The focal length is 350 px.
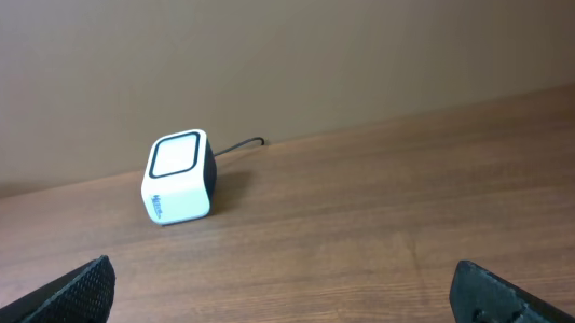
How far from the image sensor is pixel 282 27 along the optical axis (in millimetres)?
551

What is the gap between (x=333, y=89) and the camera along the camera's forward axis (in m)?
0.60

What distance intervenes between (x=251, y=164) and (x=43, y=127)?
421mm

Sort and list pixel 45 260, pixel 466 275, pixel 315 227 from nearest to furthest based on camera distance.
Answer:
1. pixel 466 275
2. pixel 315 227
3. pixel 45 260

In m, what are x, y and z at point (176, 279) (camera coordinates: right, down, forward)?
(-0.121, 0.129, 0.384)

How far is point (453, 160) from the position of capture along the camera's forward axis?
0.46 m

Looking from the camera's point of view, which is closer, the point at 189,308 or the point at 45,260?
the point at 189,308

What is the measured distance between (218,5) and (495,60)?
45.4 centimetres

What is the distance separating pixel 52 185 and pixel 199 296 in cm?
55.4

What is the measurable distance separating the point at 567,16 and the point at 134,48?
2.256ft

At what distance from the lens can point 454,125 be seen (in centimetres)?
53.9

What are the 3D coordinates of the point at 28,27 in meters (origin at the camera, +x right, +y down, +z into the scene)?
(-0.436, -0.226, 0.570)

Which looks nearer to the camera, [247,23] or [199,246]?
[199,246]

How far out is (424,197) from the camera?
405 mm

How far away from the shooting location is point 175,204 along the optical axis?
18.50 inches

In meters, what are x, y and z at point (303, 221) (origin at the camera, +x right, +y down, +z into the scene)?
(0.019, 0.071, 0.421)

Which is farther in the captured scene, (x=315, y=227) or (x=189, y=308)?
(x=315, y=227)

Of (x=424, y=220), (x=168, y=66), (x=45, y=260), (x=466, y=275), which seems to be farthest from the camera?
(x=168, y=66)

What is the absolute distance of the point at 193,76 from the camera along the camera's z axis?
1.962 ft

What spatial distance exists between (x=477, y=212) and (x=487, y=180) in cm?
6.2

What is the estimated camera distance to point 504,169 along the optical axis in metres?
0.42

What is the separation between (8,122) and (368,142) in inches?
26.63

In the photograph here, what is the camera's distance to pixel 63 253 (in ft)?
1.59
